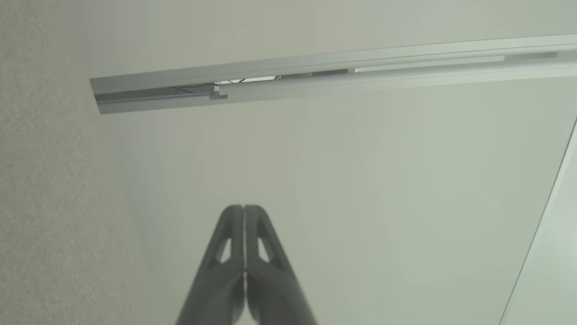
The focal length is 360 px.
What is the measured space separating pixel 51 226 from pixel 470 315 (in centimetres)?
111.3

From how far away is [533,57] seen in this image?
0.76 m

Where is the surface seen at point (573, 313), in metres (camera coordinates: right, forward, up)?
(0.844, 1.084, -0.447)

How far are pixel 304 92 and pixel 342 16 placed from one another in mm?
146

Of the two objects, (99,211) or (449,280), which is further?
(449,280)

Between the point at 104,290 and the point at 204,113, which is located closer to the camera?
the point at 104,290

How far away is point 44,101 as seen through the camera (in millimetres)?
232

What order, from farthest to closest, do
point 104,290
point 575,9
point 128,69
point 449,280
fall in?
point 449,280 > point 575,9 > point 128,69 > point 104,290

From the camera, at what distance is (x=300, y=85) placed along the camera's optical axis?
0.70 metres

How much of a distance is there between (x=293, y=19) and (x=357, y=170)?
0.33 metres

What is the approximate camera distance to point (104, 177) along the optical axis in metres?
0.32

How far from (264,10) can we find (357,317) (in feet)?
2.60

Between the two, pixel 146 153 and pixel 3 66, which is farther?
pixel 146 153

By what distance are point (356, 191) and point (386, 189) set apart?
0.222 feet

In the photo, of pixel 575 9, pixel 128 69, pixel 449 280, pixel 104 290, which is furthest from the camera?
pixel 449 280

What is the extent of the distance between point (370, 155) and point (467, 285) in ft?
1.62

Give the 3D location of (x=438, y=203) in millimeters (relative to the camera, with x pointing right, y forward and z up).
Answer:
(345, 856, -96)

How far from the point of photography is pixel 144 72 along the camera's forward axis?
0.64m

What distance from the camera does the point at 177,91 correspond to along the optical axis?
0.67 meters

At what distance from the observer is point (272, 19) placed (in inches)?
25.09

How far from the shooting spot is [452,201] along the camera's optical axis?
33.85 inches

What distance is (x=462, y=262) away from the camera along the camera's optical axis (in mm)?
937

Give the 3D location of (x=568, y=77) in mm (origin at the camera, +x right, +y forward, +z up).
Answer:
(569, 785, 172)
